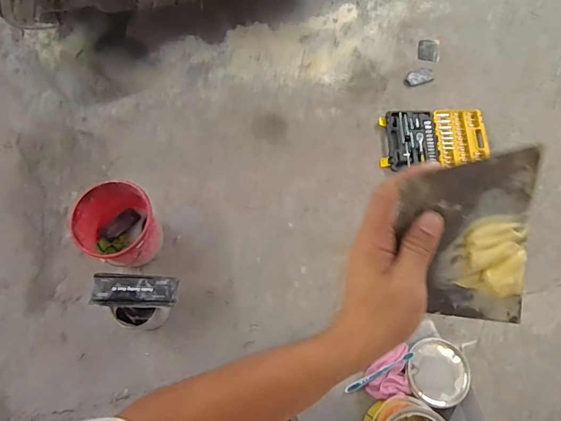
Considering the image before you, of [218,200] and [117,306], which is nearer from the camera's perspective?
[117,306]

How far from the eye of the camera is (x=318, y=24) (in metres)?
2.04

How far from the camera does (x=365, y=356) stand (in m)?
0.32

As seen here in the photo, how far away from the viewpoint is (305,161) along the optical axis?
167.1 cm

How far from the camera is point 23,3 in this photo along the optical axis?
1715 millimetres

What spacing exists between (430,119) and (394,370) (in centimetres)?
116.3

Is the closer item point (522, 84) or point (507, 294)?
point (507, 294)

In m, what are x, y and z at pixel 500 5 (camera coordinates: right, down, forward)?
(1.102, -1.028, 2.122)

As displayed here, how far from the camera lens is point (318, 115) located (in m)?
1.80

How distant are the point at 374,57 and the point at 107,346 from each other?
5.413ft

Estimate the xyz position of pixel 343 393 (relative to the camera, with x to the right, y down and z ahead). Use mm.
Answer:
(151, 437, 1016)

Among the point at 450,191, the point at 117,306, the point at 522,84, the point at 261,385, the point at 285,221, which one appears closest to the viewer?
the point at 450,191

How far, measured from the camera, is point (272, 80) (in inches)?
75.27

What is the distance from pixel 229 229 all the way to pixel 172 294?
1.238ft

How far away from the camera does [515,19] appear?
7.022 feet

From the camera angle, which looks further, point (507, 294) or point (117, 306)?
point (117, 306)

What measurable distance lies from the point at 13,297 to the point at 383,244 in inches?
66.96

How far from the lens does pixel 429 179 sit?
0.984ft

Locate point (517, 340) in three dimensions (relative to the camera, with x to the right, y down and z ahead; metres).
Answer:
(0.817, 0.449, 1.460)

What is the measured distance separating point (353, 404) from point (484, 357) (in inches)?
28.06

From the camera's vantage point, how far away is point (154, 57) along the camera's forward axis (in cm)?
195.7

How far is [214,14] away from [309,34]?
1.483ft

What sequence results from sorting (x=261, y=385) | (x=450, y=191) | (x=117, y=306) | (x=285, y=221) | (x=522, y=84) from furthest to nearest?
1. (x=522, y=84)
2. (x=285, y=221)
3. (x=117, y=306)
4. (x=261, y=385)
5. (x=450, y=191)
